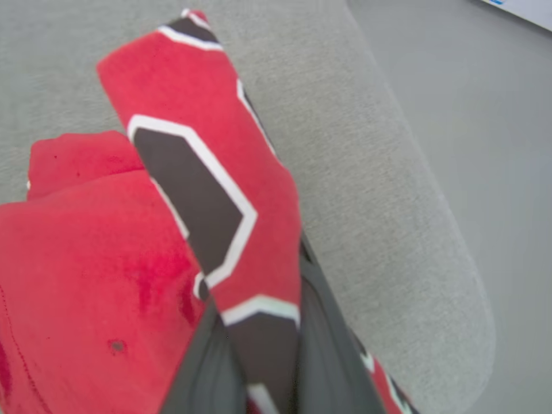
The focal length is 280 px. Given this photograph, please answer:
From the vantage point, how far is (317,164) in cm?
19.9

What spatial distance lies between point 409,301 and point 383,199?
2.86 inches

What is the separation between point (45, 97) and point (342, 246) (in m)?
0.228

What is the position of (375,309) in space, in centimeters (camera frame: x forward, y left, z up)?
(19.1, -6.6, -6.8)

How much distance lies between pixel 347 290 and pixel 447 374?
93 mm

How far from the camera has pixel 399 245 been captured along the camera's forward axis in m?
0.201

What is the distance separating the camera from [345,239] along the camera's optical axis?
0.195 m

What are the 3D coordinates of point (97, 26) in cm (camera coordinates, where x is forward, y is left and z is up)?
(19.7, 13.1, 13.3)

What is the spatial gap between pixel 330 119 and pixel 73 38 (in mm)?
196

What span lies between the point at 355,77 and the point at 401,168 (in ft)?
0.257

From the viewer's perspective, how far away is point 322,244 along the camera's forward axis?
191mm

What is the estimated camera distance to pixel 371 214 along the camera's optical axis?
0.202 meters

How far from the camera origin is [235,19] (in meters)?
0.212

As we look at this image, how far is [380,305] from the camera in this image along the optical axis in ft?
0.628

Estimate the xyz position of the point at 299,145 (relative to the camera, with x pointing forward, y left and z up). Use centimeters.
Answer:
(20.0, -1.6, 4.4)

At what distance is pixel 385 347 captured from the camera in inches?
7.44

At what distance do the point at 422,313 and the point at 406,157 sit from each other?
11.3cm

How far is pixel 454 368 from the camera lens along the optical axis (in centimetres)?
19.6

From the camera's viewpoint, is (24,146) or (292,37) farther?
(292,37)
